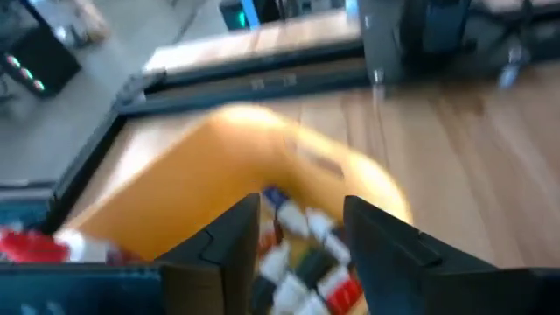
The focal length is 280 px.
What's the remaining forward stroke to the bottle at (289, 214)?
Something like 0.065 m.

